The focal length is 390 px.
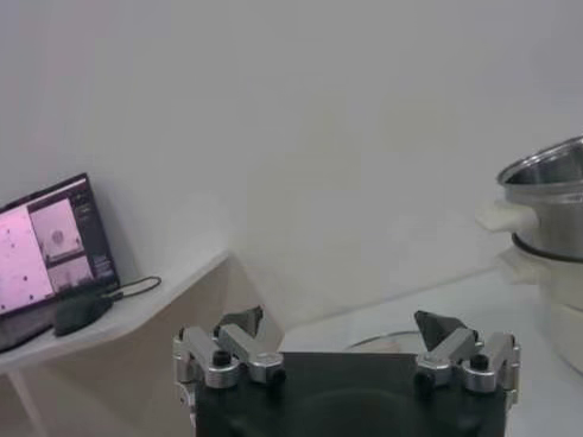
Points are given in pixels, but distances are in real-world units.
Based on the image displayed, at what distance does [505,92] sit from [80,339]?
2.501 ft

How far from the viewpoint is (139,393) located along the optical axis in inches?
38.57

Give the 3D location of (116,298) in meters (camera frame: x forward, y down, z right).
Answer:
(0.716, 0.142, -0.307)

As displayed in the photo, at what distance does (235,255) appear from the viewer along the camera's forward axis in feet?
2.783

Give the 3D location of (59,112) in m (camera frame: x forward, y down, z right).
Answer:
(0.886, -0.230, -0.499)

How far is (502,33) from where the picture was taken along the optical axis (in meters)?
0.628

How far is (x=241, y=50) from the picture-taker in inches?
29.68

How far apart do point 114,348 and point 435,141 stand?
34.11 inches

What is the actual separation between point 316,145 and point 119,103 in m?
0.428

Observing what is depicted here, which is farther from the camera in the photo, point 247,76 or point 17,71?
point 17,71

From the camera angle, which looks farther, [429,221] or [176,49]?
[176,49]

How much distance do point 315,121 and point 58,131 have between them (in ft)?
1.886

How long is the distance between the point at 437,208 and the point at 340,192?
188 mm

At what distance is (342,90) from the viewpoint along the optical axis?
71.9cm

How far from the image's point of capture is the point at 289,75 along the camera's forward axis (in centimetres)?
73.9

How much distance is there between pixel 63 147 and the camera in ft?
2.962

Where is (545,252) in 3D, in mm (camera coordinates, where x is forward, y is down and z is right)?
(362, 33, 250)

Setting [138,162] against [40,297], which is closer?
[138,162]

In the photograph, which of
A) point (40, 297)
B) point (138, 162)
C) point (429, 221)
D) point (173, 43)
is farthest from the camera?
point (40, 297)

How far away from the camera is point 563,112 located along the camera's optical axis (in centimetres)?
62.6

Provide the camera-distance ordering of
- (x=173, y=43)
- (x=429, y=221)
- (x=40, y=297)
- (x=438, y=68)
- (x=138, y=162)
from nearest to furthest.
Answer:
(x=438, y=68) → (x=429, y=221) → (x=173, y=43) → (x=138, y=162) → (x=40, y=297)

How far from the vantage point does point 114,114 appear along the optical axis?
853 millimetres

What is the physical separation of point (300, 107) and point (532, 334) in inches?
21.21
